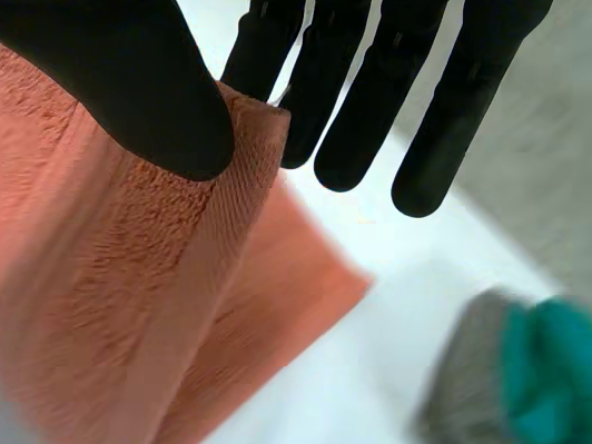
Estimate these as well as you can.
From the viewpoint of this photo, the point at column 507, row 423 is 9.9 inches away.
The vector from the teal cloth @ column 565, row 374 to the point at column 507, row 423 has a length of 1.9 inches.
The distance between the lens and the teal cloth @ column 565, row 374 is 10.4 inches.
